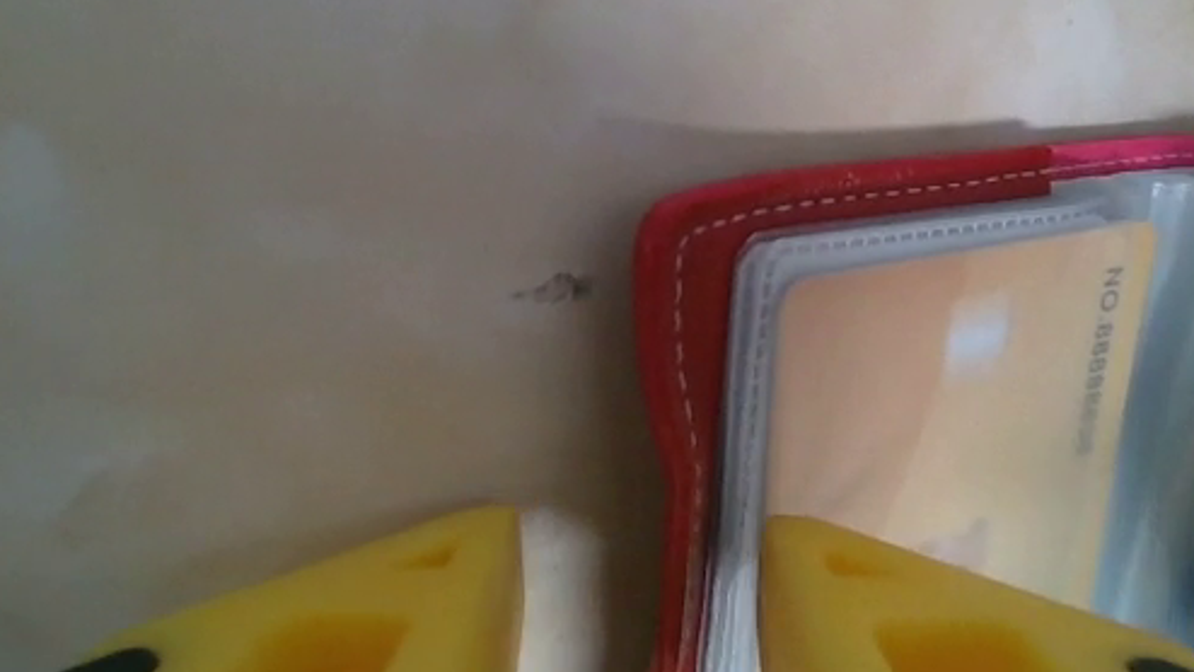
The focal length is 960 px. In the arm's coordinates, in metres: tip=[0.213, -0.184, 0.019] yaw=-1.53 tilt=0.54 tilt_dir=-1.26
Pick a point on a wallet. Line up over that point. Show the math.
Wallet: at (1055, 371)
Spot straight below the gripper: (604, 515)
Error right in the picture ≈ 0.054 m
Error up in the picture ≈ 0.009 m
Picture right, in the arm's axes = (cos(yaw), sin(yaw)) = (cos(-1.53), sin(-1.53)) = (0.041, -0.999)
Picture up, in the arm's axes = (-sin(yaw), cos(yaw)) = (0.999, 0.041)
Move = error right × picture right + error up × picture up = 0.054 × (0.041, -0.999) + 0.009 × (0.999, 0.041) = (0.011, -0.054) m
New position = tip + move = (0.213, -0.184) + (0.011, -0.054) = (0.224, -0.238) m
Distance to move = √(0.011² + (-0.054)²) = 0.055 m
Already lined up (within 0.02 m)? 0.055 ≥ 0.02, so no
